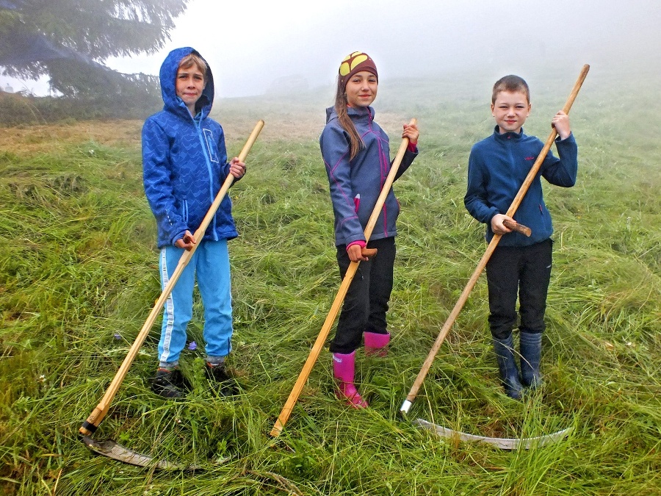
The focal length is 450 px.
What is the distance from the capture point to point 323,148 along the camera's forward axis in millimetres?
2260

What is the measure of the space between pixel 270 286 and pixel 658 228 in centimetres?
383

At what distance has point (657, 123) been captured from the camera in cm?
983

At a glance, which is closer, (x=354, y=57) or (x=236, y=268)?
(x=354, y=57)

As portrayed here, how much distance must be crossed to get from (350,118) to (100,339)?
202 cm

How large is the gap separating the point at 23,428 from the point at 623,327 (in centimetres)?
343

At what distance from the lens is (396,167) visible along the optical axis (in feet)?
7.36

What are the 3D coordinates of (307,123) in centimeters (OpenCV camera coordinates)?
(-49, -264, 955)

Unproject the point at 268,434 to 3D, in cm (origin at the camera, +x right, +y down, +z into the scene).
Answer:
(-29, 86, 207)

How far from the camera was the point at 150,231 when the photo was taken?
441cm

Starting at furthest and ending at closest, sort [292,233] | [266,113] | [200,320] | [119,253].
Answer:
[266,113] → [292,233] → [119,253] → [200,320]

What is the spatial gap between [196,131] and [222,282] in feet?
2.65

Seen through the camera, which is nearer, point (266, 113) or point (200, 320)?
point (200, 320)

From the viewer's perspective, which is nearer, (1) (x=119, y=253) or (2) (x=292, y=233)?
(1) (x=119, y=253)

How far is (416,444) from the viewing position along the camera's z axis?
2037 mm

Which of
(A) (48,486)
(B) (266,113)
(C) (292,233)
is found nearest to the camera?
(A) (48,486)

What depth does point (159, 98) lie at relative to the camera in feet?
28.6

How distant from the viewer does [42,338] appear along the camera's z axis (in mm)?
2779

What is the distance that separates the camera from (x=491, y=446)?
2006 mm

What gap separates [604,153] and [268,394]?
7522mm

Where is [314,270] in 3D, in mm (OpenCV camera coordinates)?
(-137, 191, 3898)

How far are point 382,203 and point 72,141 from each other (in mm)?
5688

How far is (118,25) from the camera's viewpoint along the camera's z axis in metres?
8.09
